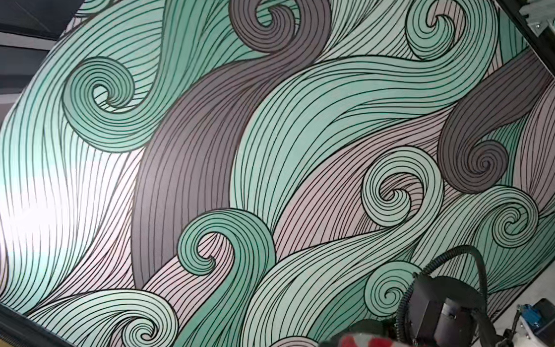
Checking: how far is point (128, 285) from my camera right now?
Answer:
71.8 cm
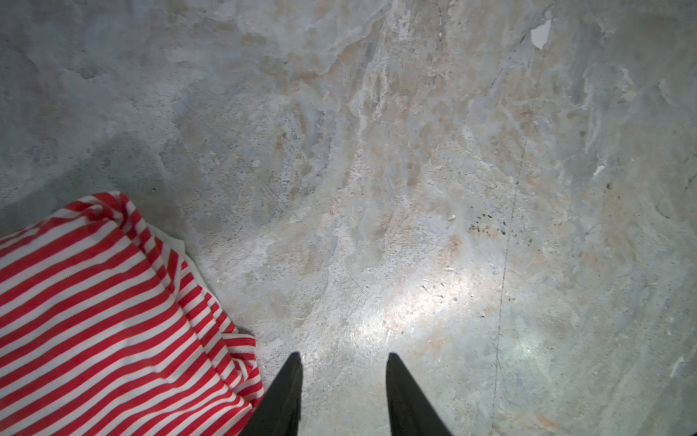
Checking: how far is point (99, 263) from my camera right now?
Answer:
12.0 cm
